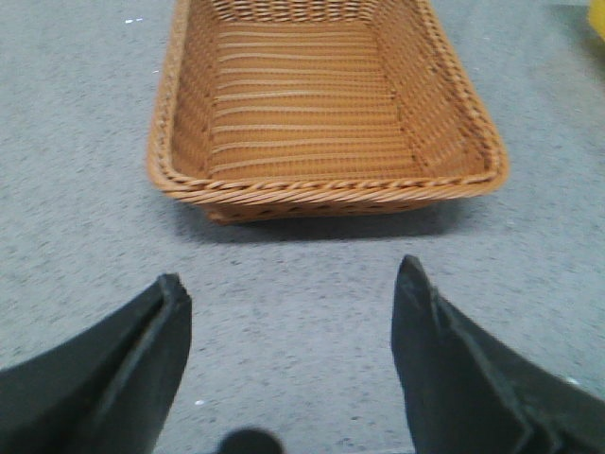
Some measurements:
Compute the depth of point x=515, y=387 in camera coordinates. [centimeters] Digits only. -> 7.1
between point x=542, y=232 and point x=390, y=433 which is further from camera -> point x=542, y=232
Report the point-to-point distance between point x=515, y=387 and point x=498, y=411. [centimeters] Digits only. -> 0.5
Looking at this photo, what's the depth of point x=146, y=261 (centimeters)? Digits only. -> 32.4
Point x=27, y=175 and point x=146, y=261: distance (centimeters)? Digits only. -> 13.2
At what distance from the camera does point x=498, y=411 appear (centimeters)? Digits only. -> 7.1
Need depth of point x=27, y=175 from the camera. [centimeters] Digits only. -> 36.8
